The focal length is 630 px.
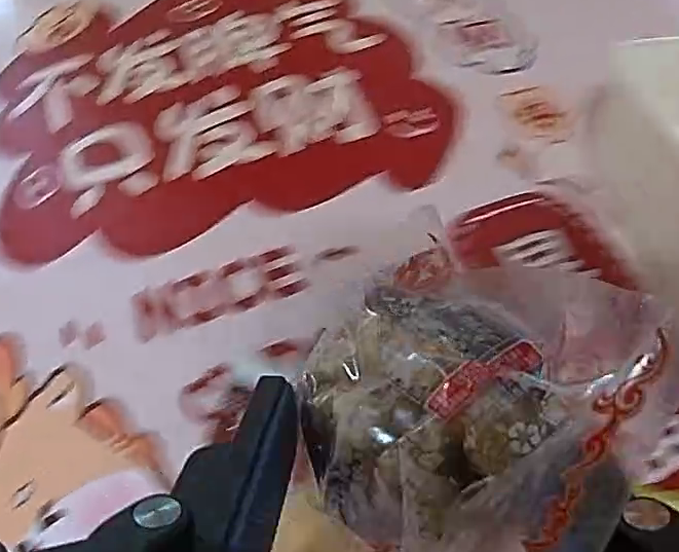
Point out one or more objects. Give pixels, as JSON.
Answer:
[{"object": "clear-wrapped nut snack packet", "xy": [448, 372]}]

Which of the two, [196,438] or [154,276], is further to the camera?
[154,276]

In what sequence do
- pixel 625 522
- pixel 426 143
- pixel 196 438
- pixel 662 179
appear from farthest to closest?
pixel 426 143, pixel 662 179, pixel 196 438, pixel 625 522

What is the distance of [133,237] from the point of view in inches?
13.56

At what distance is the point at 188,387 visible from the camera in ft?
0.974

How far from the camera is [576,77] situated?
42.7 centimetres

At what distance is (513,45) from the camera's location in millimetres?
446

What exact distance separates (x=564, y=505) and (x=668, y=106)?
378 mm

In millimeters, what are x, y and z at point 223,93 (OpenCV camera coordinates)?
(-80, -122, 411)

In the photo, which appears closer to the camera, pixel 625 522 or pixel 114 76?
pixel 625 522

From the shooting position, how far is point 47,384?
0.966ft

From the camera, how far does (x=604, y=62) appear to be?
439 millimetres

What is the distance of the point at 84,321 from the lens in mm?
315

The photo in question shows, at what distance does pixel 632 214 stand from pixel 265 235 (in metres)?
0.215

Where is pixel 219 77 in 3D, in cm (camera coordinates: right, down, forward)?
(-8.6, -13.7, 42.1)

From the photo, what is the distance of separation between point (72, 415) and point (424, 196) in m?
0.227

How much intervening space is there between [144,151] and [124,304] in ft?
0.364

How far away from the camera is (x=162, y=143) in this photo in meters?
0.385
